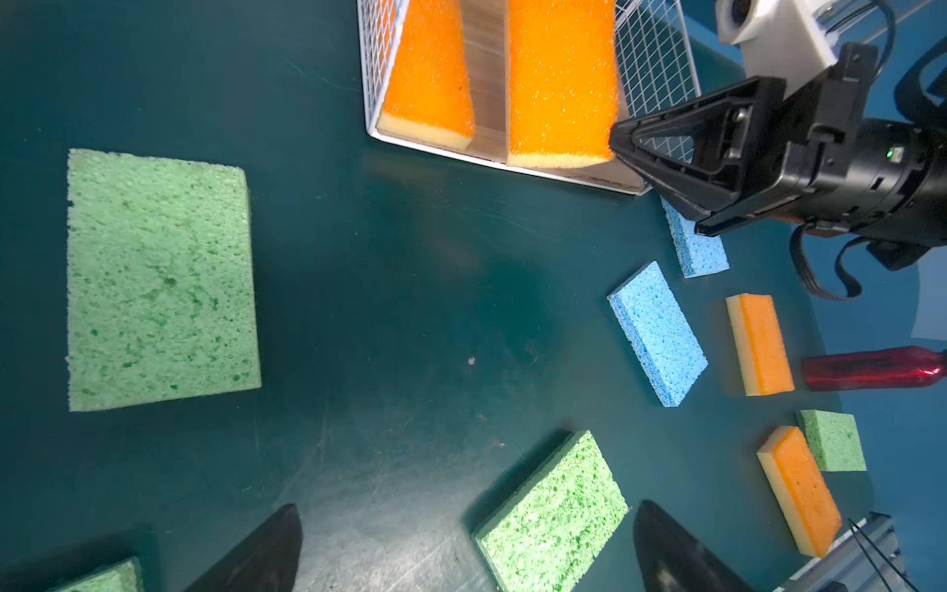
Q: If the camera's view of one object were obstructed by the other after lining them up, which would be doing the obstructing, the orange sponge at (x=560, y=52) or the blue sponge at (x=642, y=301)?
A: The orange sponge.
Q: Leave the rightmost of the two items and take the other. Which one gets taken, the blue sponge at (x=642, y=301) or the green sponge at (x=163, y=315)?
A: The green sponge.
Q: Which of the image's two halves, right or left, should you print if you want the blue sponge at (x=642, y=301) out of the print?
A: Left.
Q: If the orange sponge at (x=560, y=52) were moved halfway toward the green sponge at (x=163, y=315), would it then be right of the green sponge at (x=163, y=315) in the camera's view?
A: Yes.
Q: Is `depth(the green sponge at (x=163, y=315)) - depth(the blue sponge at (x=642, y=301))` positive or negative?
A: Negative.
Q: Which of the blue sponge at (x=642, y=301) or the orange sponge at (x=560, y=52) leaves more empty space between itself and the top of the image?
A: The blue sponge.
